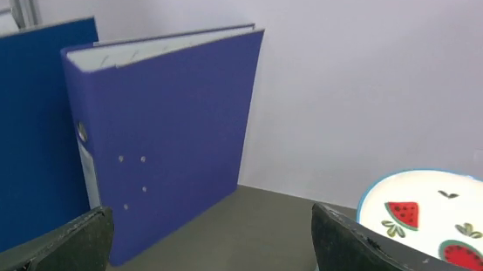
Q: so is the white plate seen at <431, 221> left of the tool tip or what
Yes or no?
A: No.
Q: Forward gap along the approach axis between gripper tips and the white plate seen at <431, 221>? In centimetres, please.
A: 8.8 cm ahead.
